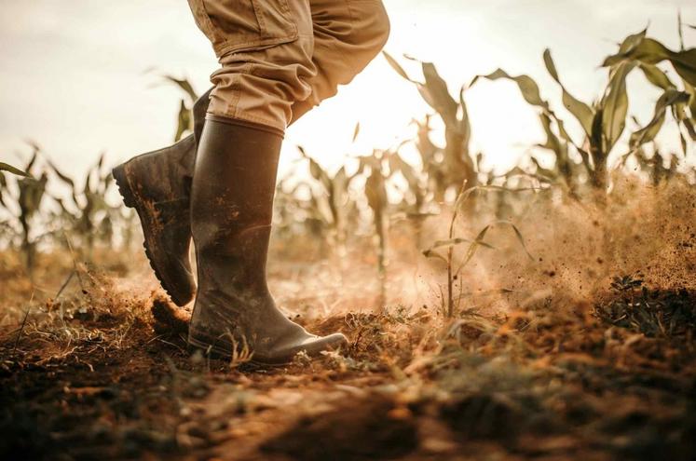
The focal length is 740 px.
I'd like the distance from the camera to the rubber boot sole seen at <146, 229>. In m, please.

About 1.276 m.

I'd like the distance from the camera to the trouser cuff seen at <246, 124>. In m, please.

About 1.148 m.

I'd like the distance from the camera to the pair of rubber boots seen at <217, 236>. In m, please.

About 1.173 m.

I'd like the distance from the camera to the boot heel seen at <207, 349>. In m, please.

About 1.181 m.

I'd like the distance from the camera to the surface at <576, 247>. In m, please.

About 1.374 m.

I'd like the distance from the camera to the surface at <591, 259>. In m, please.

About 1.343 m.

